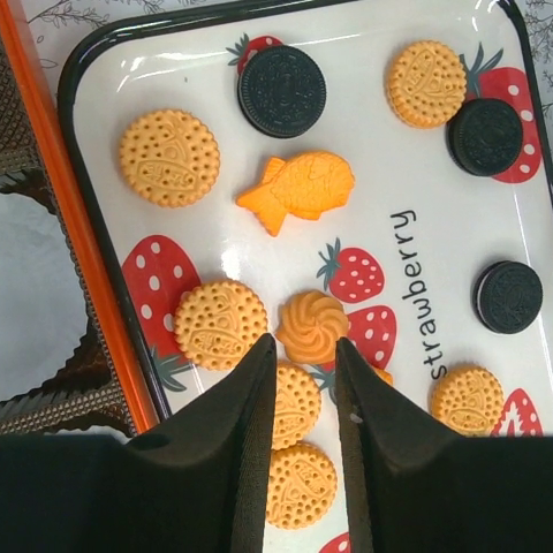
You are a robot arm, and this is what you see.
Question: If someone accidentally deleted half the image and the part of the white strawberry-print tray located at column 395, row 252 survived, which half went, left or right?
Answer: Left

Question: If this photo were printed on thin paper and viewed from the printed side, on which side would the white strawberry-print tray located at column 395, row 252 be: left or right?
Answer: Right

